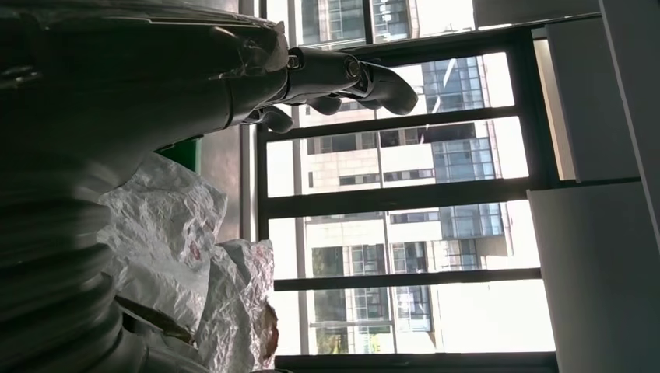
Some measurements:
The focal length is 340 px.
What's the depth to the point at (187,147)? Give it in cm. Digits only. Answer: 38.3
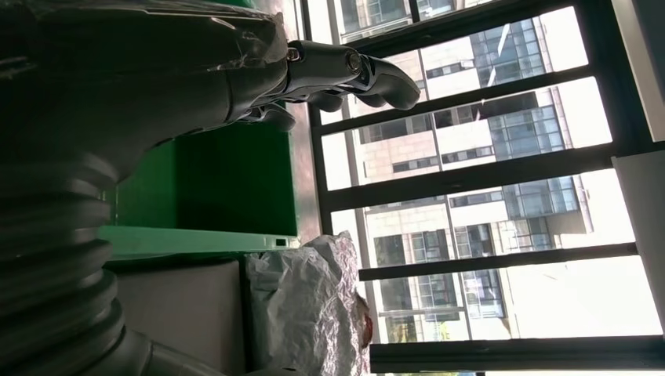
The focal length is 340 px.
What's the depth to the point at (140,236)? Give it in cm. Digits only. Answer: 19.5
